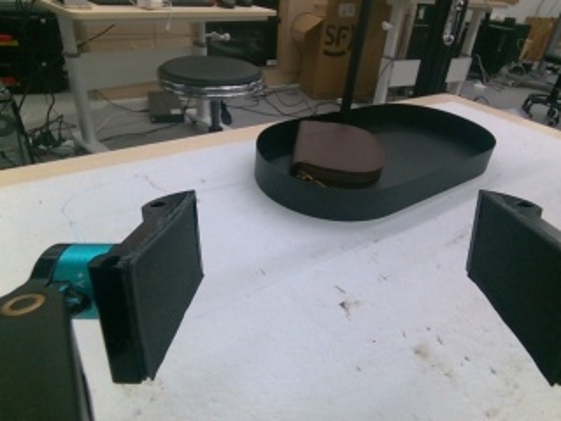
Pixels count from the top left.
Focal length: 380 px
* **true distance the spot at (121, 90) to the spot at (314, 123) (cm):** 223
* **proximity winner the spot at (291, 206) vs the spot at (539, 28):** spot at (291, 206)
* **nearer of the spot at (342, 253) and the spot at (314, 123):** spot at (342, 253)
